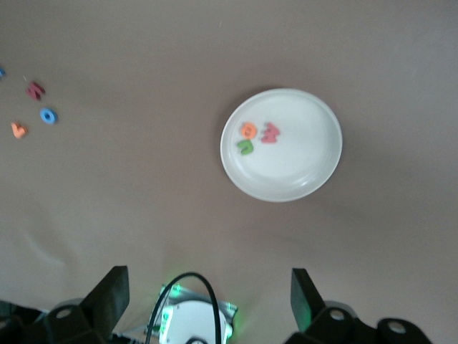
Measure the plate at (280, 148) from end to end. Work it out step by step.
True span ≈ 19.6 cm
Opposite edges: (220, 145), (341, 145)
Span in pixels = 341 − 220 = 121 px
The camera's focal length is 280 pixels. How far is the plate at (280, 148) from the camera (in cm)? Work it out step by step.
Depth = focal length × true span ÷ span in pixels = 280 × 19.6 ÷ 121 = 45.4 cm
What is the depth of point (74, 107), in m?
0.480
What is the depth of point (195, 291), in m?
0.669
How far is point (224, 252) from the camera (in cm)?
60.3
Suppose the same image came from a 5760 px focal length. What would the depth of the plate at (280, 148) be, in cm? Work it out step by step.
Depth = focal length × true span ÷ span in pixels = 5760 × 19.6 ÷ 121 = 933.0 cm
